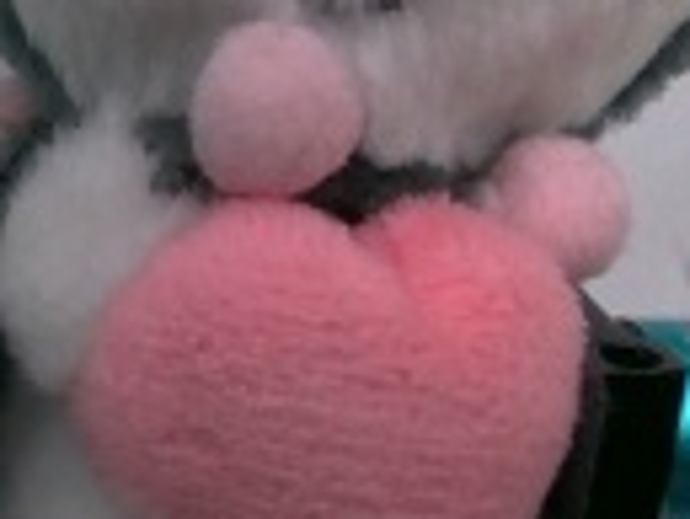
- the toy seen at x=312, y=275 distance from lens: 3 inches
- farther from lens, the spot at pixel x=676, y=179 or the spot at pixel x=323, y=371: the spot at pixel x=676, y=179
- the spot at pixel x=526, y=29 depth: 3 inches
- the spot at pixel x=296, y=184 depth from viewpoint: 3 inches
